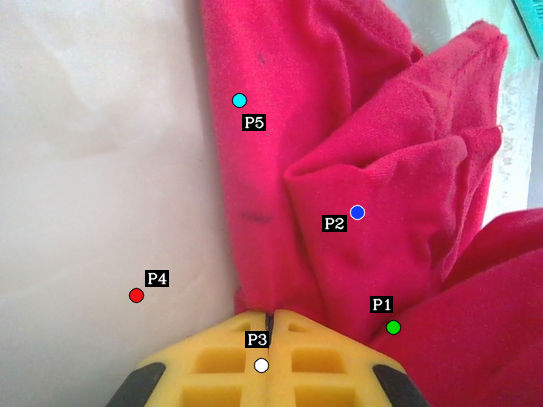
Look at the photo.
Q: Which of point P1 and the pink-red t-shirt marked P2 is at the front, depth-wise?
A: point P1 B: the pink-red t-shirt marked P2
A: B
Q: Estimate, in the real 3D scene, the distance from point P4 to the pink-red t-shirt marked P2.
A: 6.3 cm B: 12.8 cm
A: A
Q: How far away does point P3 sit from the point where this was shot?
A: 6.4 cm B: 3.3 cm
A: A
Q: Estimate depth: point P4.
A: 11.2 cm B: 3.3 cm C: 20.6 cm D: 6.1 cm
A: D
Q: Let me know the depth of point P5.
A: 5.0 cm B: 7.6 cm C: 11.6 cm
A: B
